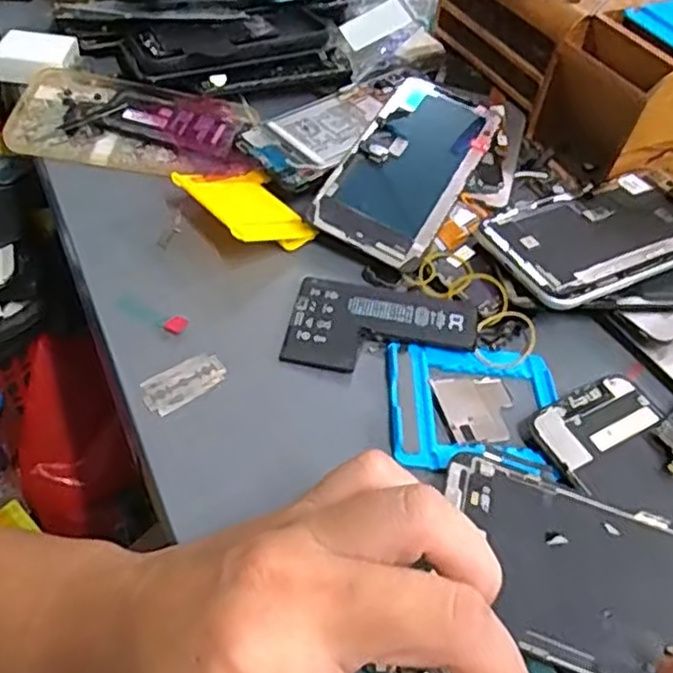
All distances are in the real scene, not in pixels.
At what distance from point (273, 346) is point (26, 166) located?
0.677 meters

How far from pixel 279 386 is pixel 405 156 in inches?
6.97

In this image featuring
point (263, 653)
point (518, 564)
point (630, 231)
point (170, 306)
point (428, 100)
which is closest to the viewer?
point (263, 653)

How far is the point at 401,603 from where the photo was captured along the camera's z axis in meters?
0.202

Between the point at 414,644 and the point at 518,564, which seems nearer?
the point at 414,644

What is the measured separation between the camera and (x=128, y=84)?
0.465 metres

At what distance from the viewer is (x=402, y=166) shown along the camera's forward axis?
43.0 centimetres

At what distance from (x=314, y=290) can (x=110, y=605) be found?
0.195 metres

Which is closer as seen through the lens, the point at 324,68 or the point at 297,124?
the point at 297,124

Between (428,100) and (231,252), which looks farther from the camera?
(428,100)

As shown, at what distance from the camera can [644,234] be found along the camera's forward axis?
0.408 m

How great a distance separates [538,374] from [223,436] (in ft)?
0.543

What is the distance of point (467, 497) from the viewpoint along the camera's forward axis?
0.307 m

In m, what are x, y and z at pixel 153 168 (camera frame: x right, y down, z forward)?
(-0.120, -0.110, 0.439)

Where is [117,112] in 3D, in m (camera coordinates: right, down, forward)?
(-0.149, -0.151, 0.449)

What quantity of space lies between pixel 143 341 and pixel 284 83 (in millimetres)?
246

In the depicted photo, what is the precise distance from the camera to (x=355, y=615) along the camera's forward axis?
0.670 feet

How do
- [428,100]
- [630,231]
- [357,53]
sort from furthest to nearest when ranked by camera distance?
[357,53]
[428,100]
[630,231]

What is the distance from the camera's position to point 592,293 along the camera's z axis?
1.242 ft

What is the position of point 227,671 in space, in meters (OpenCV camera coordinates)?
(-0.029, 0.086, 0.193)

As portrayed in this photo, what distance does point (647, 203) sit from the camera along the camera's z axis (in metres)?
0.430

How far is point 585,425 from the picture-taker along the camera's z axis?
0.349 meters

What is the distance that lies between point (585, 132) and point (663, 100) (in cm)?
7.9
